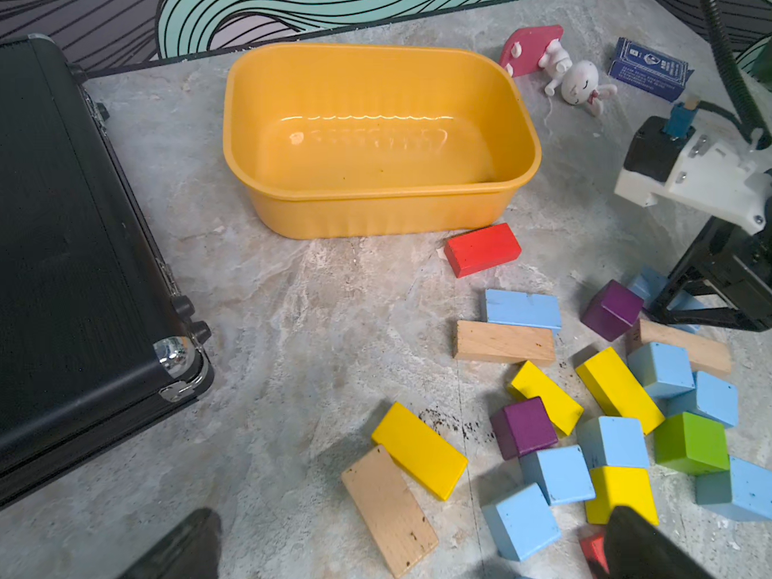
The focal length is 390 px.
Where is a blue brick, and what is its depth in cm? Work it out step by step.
Pixel: (523, 309)
Edge pixels: (483, 302), (561, 316)
Apparent size = √((561 − 483)² + (316 − 302)²) = 79 px
Real size ≈ 6.3 cm
Depth = focal length × real size ÷ apparent size = 390 × 6.3 ÷ 79 = 31.1 cm
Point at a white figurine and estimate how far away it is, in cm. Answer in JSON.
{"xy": [577, 83], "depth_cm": 43.2}
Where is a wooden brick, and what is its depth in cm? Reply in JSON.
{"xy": [389, 509], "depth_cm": 21.6}
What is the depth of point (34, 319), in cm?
20.3
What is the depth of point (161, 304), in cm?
21.7
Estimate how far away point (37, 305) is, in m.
0.21
